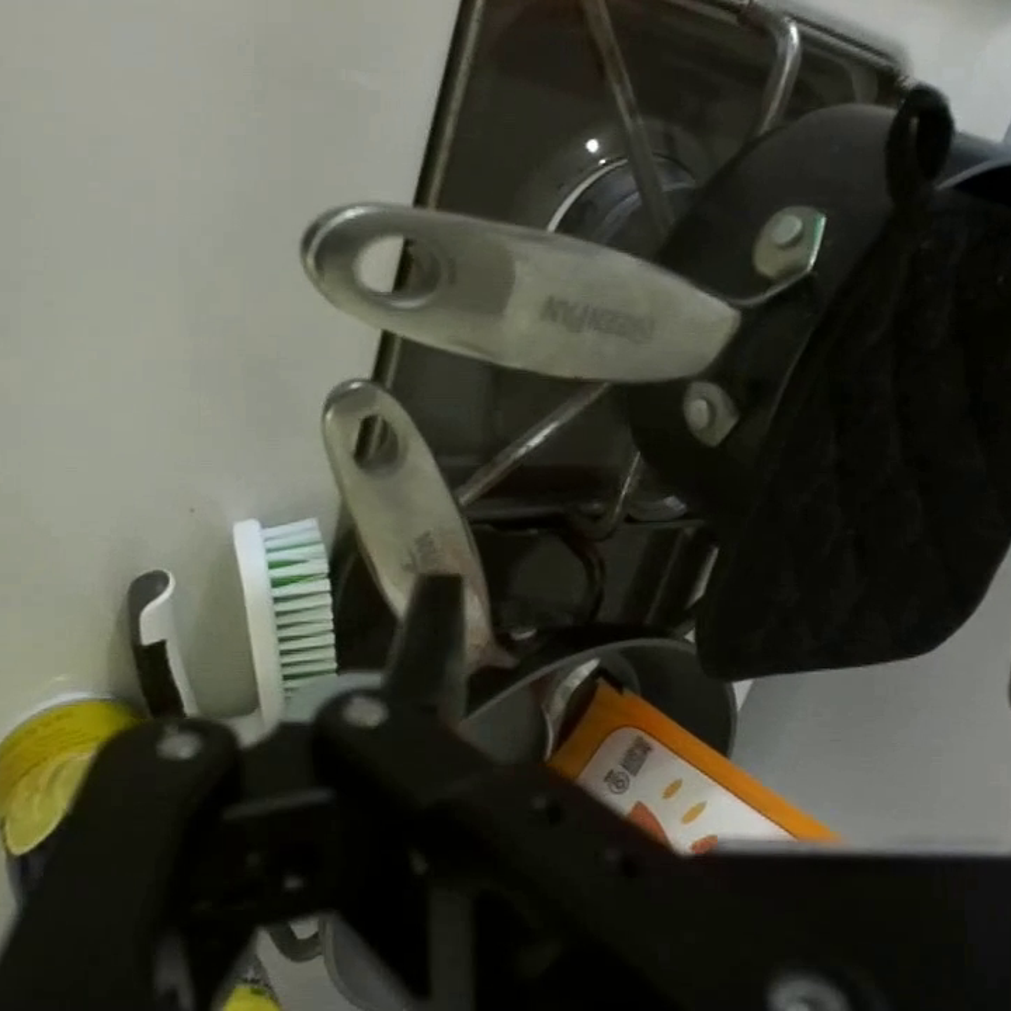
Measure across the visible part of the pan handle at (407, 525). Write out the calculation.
Real span ≈ 2.7 cm
Edges: (360, 546), (456, 504)
Span in the image = √((456 - 360)² + (546 - 504)²) = 105 px
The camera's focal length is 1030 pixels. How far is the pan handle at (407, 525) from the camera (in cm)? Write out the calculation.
Depth = focal length · real span / span in the image = 1030 · 2.7 / 105 = 26.5 cm
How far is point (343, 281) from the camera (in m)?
0.178
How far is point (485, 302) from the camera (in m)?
0.195
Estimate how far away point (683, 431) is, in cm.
34.3
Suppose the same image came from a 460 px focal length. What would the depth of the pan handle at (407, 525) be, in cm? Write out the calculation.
Depth = focal length · real span / span in the image = 460 · 2.7 / 105 = 11.8 cm
